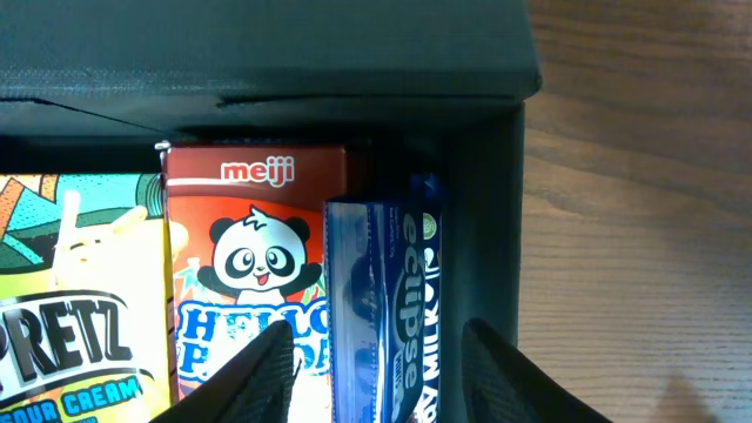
**Question:** If the Hello Panda box near (249, 192) had to be moved to sit on the centre marker, should it go right or left?
a) right
b) left
**Answer:** a) right

**Question:** Sharing only one half of the picture, left or right, which half would mostly show the Hello Panda box near (249, 192)?
a) left
b) right
**Answer:** a) left

